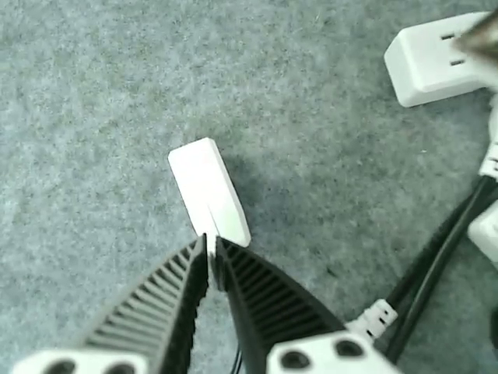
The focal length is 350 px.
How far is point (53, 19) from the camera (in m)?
0.201
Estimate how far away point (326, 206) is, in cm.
16.5
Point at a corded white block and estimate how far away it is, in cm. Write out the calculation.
Position in the image: (429, 70)
Opposite edges: (432, 22), (450, 96)
Apparent span = sqrt((450 - 432)**2 + (96 - 22)**2) = 76 px
Real span ~ 3.3 cm
Distance from the camera = focal length * real span / apparent span = 350 * 3.3 / 76 = 15.2 cm
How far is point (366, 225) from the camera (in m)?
0.162
